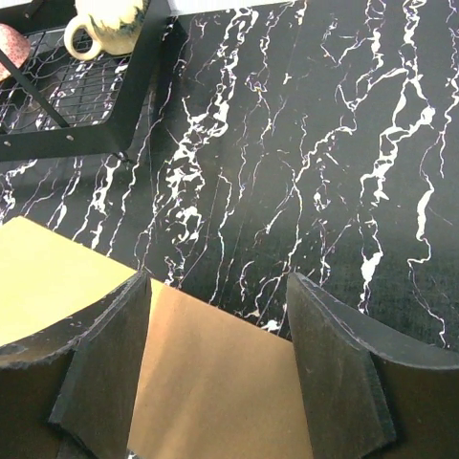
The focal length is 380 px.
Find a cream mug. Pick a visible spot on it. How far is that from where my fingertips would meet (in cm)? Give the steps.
Where the fingertips would meet: at (217, 282), depth ≈ 14.9 cm
Cream mug: at (113, 21), depth ≈ 48.8 cm
Ahead = object depth - fingertip depth = 48.8 - 14.9 = 33.9 cm
Right of the fingertips ≈ -14.1 cm
Down from the fingertips ≈ -29.8 cm
Total distance = √(ahead² + right² + down²) = √(33.9² + (-14.1)² + (-29.8)²) = 47.3 cm
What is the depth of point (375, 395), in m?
0.065
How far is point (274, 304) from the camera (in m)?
0.337
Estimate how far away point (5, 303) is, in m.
0.176
